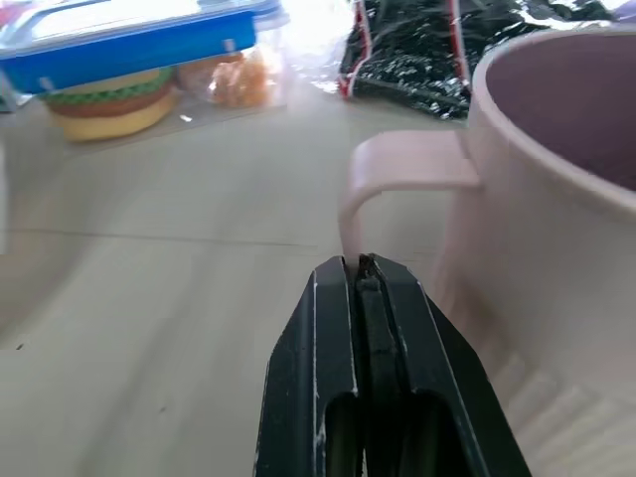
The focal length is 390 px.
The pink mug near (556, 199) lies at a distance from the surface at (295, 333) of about 5 centimetres.
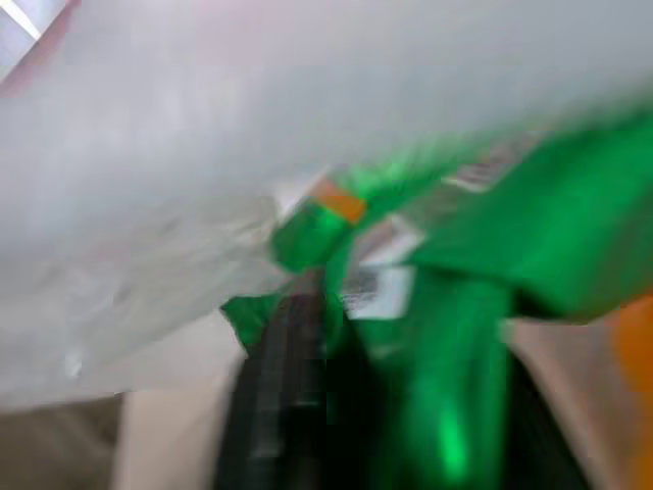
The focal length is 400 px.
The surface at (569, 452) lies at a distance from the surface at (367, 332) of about 4 centimetres.
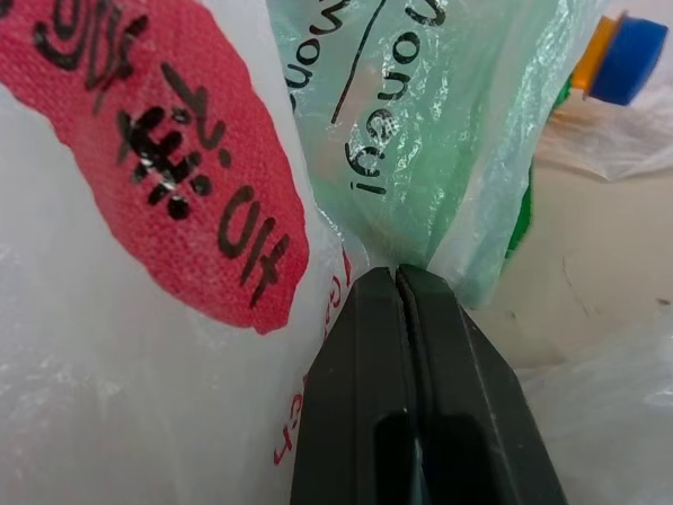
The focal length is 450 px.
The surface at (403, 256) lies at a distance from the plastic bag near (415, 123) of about 3 centimetres.
